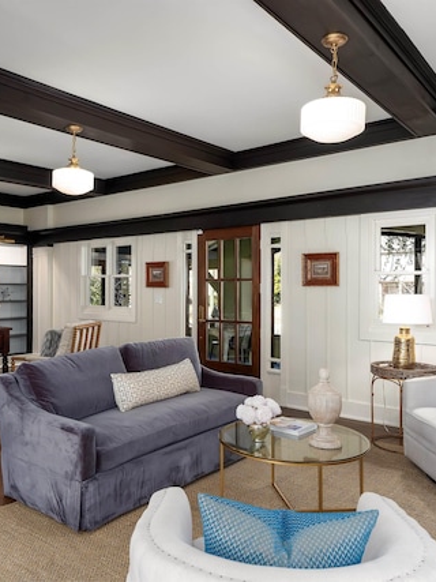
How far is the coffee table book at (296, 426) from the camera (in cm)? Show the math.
Opposite edges: (270, 424), (315, 430)
True size ≈ 27.3 cm
Size in pixels = √((315 − 270)² + (430 − 424)²) = 45 px
Focal length ≈ 510 px
Distance from the camera = focal length × true size ÷ size in pixels = 510 × 27.3 ÷ 45 = 309.4 cm
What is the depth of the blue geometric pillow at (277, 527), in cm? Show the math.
Opposite edges: (202, 527), (368, 542)
True size ≈ 37.0 cm
Size in pixels = √((368 − 202)² + (542 − 527)²) = 167 px
Distance from the camera = focal length × true size ÷ size in pixels = 510 × 37.0 ÷ 167 = 113.0 cm
